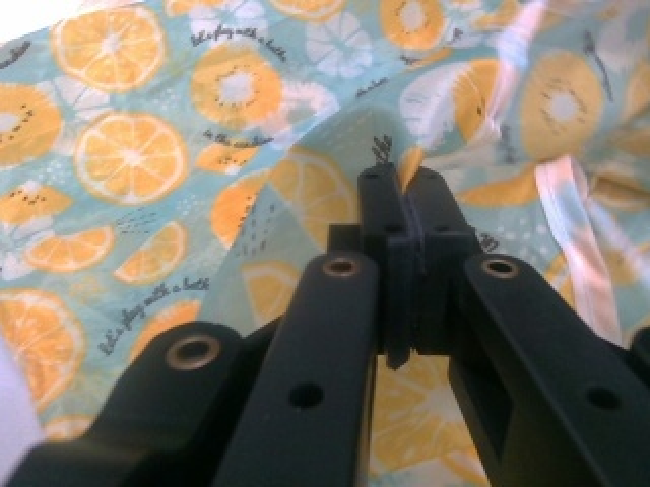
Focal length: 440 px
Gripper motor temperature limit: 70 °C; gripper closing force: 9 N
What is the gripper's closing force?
9 N
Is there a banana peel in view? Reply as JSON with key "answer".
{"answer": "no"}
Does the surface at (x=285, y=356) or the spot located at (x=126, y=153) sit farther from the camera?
the spot located at (x=126, y=153)
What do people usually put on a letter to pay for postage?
A stamp
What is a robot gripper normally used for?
It is used for grasping, holding and moving objects.
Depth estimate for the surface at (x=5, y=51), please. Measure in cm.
21.6 cm
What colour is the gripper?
Black
